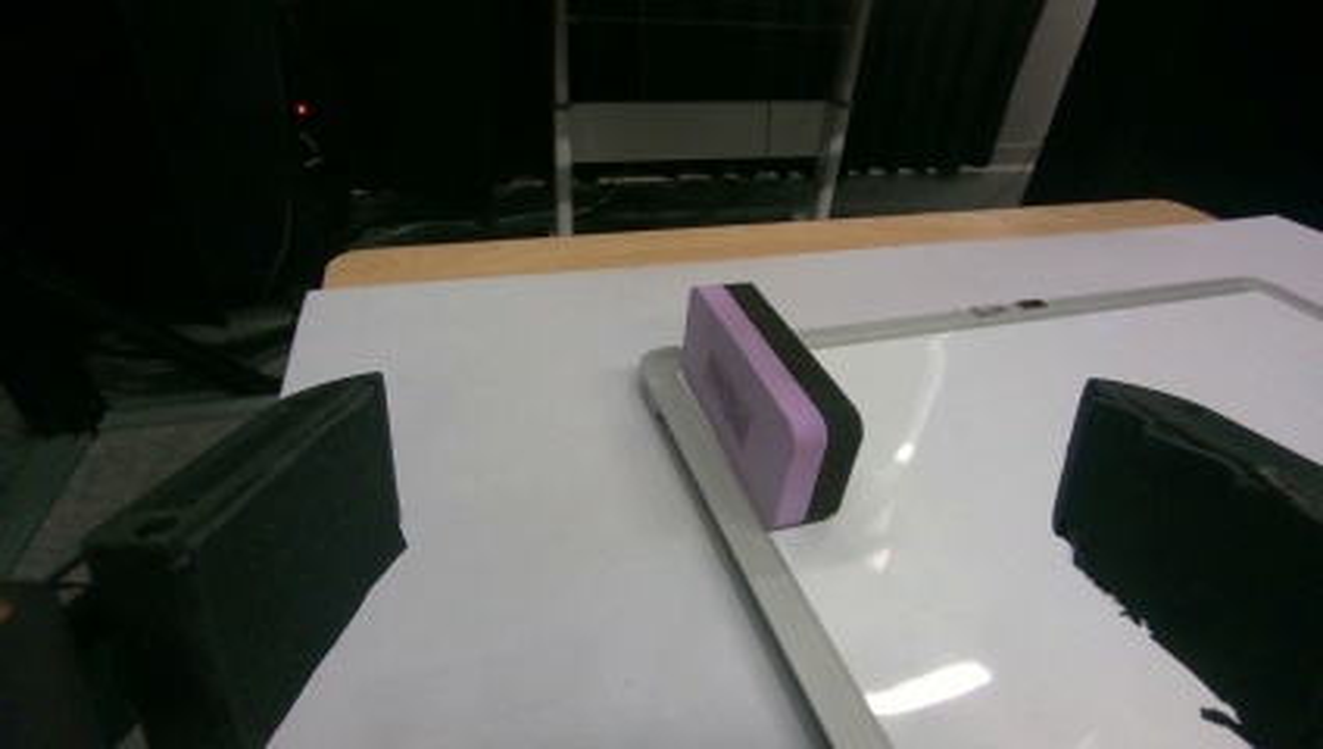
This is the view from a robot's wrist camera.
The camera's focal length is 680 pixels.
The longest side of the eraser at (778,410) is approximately 10.9 cm.
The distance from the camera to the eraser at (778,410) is 23.5 cm.
